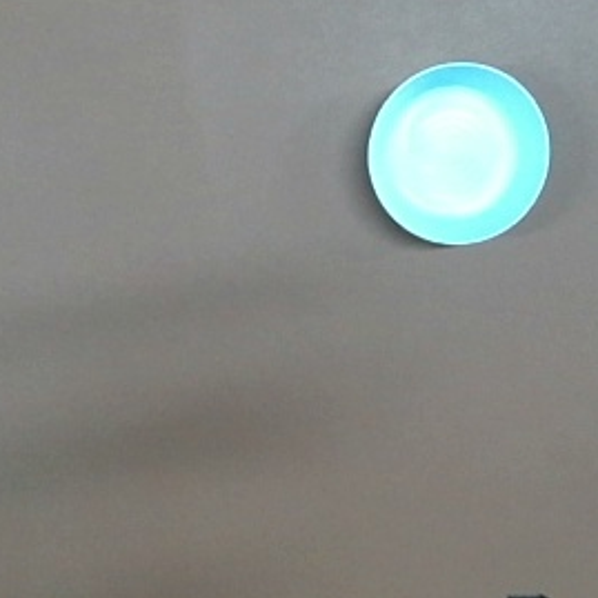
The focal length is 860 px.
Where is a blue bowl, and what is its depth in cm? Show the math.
Pixel: (461, 145)
Endpoints: (367, 153), (547, 153)
Size in pixels = 547 − 367 = 180 px
True size ≈ 12.3 cm
Distance from the camera = focal length × true size / size in pixels = 860 × 12.3 / 180 = 58.8 cm
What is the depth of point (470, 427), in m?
0.650
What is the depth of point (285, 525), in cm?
67.0
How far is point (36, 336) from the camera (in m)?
0.651
